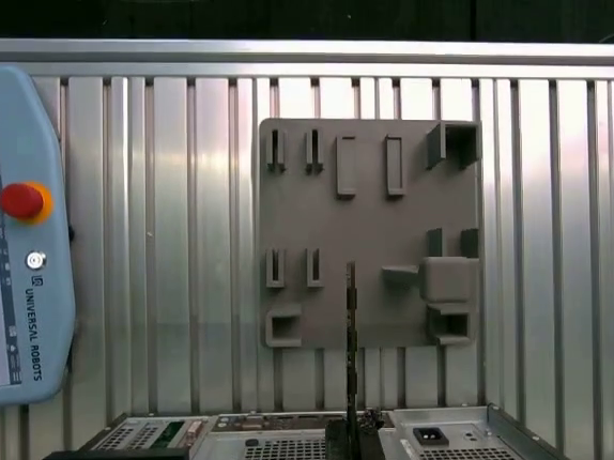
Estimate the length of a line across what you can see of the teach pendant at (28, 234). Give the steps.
True size ≈ 28.4 cm
Opposite edges: (28, 76), (28, 402)
Apparent size = 402 − 76 = 326 px
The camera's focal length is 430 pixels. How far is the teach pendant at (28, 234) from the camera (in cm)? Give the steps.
Depth = focal length × true size ÷ apparent size = 430 × 28.4 ÷ 326 = 37.5 cm
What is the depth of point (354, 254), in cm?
40.2
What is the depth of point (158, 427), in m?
0.363
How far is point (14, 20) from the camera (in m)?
1.192
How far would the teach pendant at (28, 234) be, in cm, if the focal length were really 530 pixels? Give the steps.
Depth = focal length × true size ÷ apparent size = 530 × 28.4 ÷ 326 = 46.2 cm
